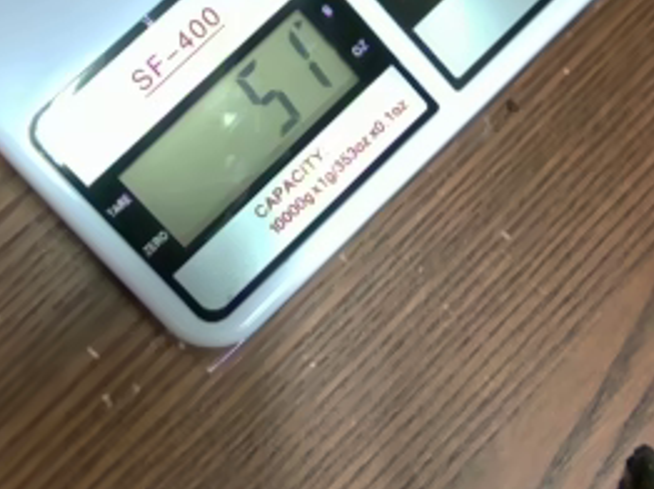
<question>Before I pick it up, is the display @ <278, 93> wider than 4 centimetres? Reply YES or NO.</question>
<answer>NO</answer>
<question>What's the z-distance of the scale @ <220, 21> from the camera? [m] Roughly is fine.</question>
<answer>around 0.17 metres</answer>
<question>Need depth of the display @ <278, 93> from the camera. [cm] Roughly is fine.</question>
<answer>around 17 centimetres</answer>
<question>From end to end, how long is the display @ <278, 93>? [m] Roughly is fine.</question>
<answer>around 0.05 metres</answer>
